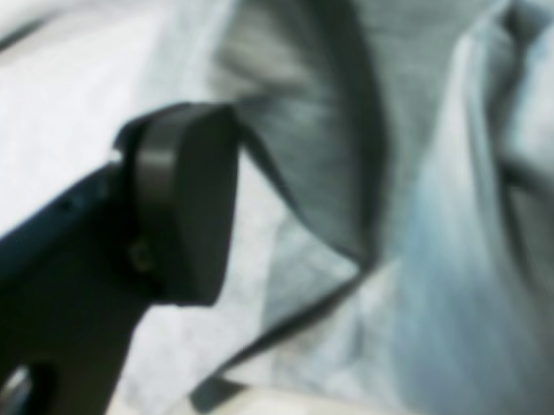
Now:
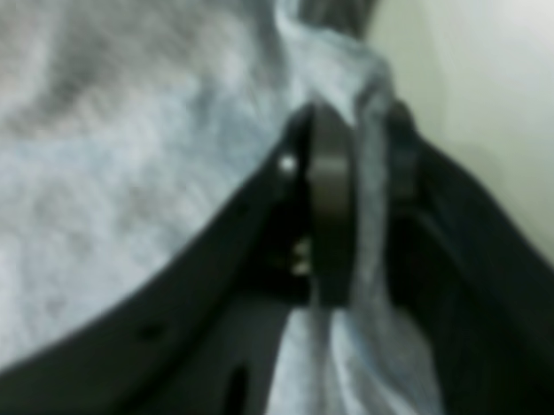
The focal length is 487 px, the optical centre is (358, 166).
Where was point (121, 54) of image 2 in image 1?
out of view
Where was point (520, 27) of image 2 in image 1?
out of view
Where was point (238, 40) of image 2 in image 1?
out of view
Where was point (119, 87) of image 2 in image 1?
out of view
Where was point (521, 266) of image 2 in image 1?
on the gripper
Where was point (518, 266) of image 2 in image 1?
on the gripper
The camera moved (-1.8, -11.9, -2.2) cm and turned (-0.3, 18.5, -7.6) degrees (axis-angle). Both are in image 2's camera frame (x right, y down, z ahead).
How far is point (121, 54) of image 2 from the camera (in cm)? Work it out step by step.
Same point in image 1: out of view, so can't triangulate
Depth: about 12.5 cm
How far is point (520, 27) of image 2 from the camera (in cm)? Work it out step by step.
Same point in image 1: out of view, so can't triangulate
Depth: about 11.1 cm
